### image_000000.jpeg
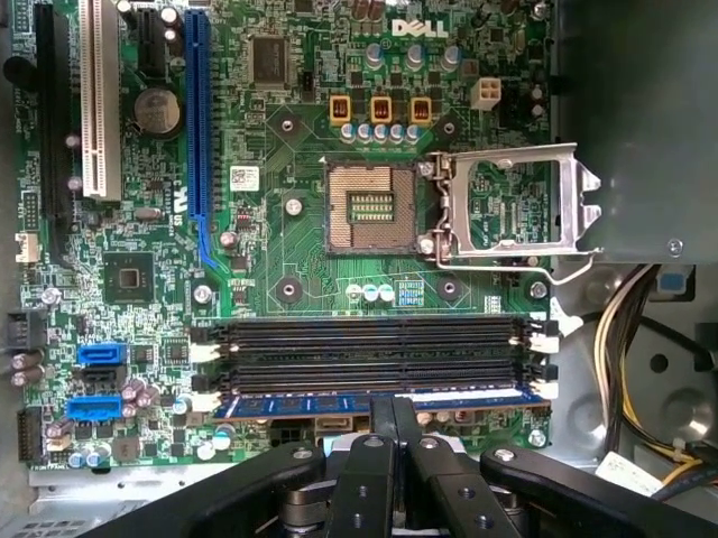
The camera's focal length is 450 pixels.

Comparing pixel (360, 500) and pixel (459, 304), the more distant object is pixel (459, 304).
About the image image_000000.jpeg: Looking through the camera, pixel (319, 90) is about 20 centimeters away.
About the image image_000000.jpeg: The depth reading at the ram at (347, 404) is 19 centimeters.
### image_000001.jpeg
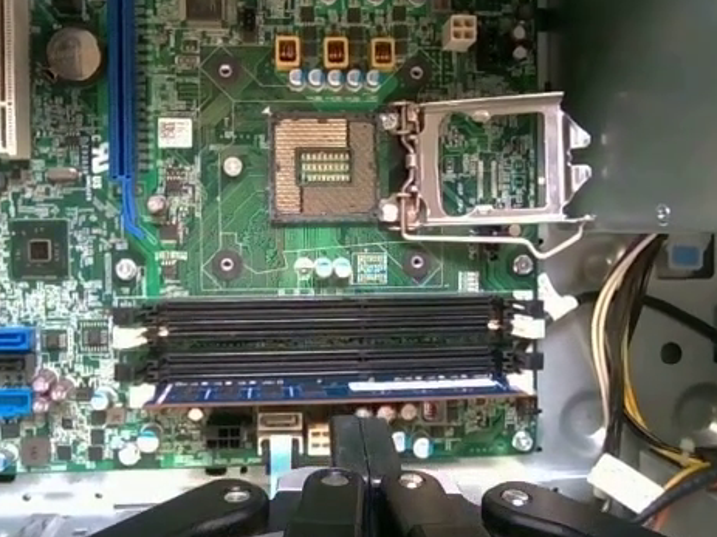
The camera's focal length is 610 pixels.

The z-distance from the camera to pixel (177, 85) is 23 centimeters.
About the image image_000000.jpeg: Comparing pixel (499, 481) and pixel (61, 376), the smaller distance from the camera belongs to pixel (499, 481).
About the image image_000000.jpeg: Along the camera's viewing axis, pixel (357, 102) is 20 centimeters out.
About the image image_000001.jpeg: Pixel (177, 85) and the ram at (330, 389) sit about 13 centimeters from each other.
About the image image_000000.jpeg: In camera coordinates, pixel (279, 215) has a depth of 20 centimeters.
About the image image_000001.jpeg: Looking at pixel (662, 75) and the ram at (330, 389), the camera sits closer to pixel (662, 75).
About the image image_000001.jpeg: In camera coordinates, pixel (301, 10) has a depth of 23 centimeters.
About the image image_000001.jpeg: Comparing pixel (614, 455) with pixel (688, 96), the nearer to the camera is pixel (688, 96).
